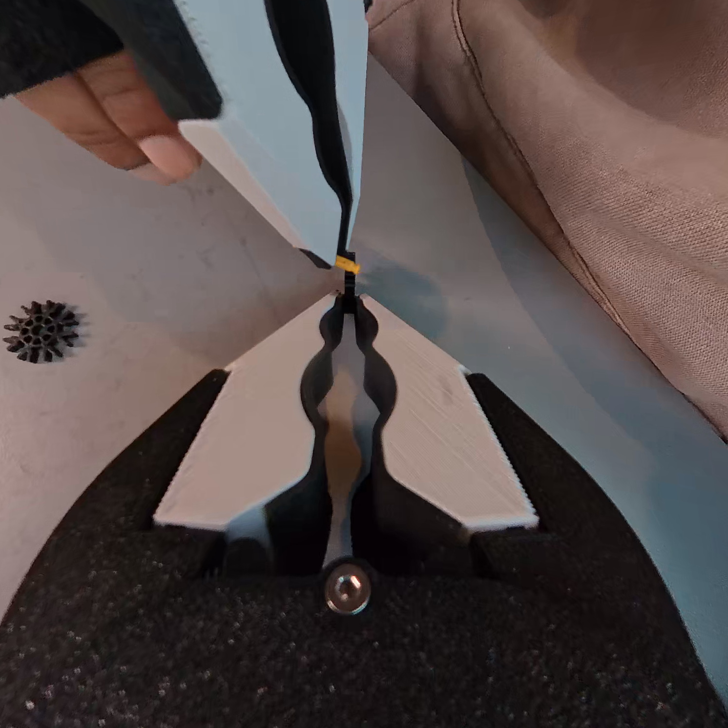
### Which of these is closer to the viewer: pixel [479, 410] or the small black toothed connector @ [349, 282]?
Pixel [479, 410]

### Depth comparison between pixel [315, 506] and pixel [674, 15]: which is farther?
Pixel [674, 15]

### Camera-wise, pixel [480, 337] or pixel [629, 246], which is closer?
Pixel [629, 246]

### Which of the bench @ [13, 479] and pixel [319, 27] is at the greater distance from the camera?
The bench @ [13, 479]

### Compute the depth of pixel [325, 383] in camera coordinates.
Approx. 107 mm

